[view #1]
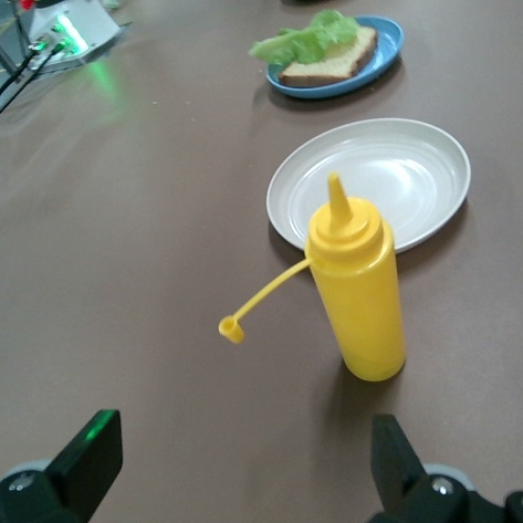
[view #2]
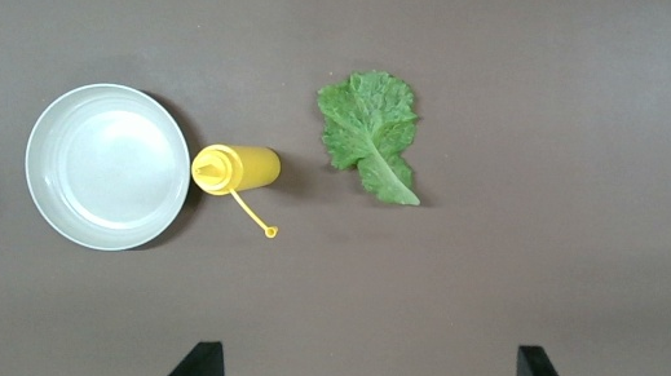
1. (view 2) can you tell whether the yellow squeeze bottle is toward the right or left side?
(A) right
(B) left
B
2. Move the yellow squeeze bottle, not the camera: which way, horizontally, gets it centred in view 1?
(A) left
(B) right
A
